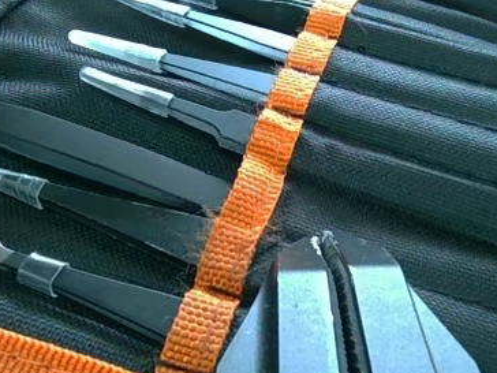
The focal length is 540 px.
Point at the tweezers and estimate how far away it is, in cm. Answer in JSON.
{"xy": [250, 85], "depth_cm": 12.8}
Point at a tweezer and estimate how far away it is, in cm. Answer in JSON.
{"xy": [148, 310], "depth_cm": 9.7}
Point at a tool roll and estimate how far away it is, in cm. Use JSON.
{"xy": [423, 123], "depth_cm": 12.4}
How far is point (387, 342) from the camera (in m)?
0.066
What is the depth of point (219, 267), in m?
0.103
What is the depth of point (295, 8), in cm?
14.4
